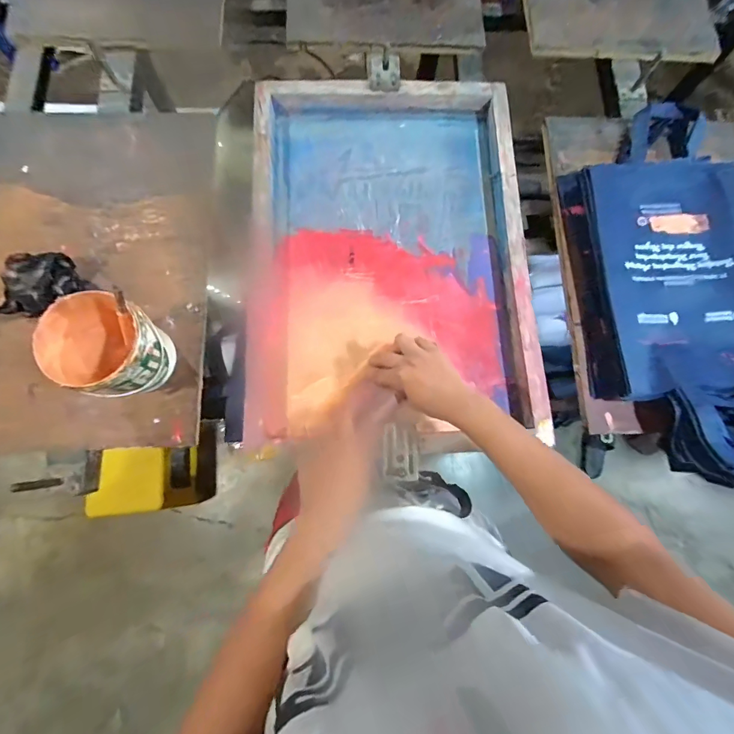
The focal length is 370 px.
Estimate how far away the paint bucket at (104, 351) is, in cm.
51.6
